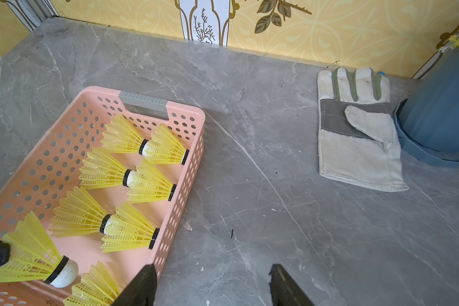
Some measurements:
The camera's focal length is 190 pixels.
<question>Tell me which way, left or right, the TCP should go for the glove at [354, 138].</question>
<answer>right</answer>
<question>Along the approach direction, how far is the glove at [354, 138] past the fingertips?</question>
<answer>about 26.4 centimetres</answer>
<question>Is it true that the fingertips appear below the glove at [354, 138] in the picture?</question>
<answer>yes</answer>
